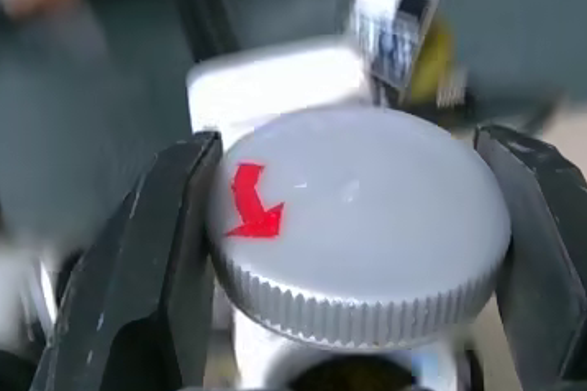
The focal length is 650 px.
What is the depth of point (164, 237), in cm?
9.2
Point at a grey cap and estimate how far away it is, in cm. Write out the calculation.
Position in the image: (359, 224)
Edges: (209, 229), (509, 229)
Size in pixels = 509 - 209 = 300 px
True size ≈ 5.0 cm
Distance = focal length · true size / size in pixels = 650 · 5.0 / 300 = 10.8 cm
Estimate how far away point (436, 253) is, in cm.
10.1
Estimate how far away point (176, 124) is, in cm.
130.3
